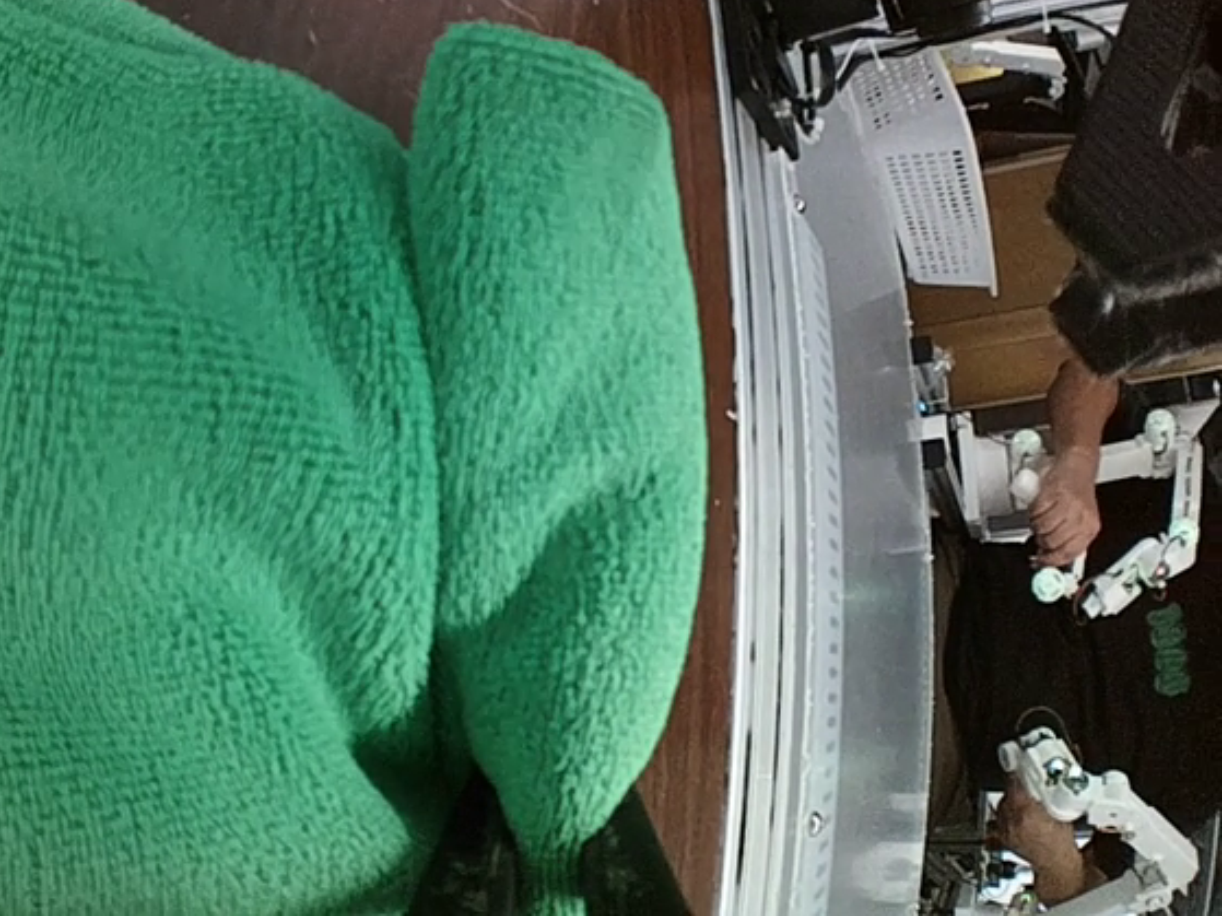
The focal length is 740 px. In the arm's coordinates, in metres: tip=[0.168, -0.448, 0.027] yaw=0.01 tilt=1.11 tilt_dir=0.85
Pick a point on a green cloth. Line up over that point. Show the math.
Green cloth: at (267, 440)
Going straight down, the gripper lands at: (439, 775)
Error right in the image ≈ -0.049 m
Error up in the image ≈ 0.039 m
Image right, in the arm's axes = (cos(yaw), sin(yaw)) = (cos(0.01), sin(0.01)) = (1.000, 0.010)
Image up, in the arm's axes = (-sin(yaw), cos(yaw)) = (-0.010, 1.000)
Move = error right × image right + error up × image up = -0.049 × (1.000, 0.010) + 0.039 × (-0.010, 1.000) = (-0.049, 0.039) m
New position = tip + move = (0.168, -0.448) + (-0.049, 0.039) = (0.119, -0.409) m
Length of the move = √((-0.049)² + 0.039²) = 0.063 m
Lined up before moving (within 0.02 m)? 0.063 ≥ 0.02, so no
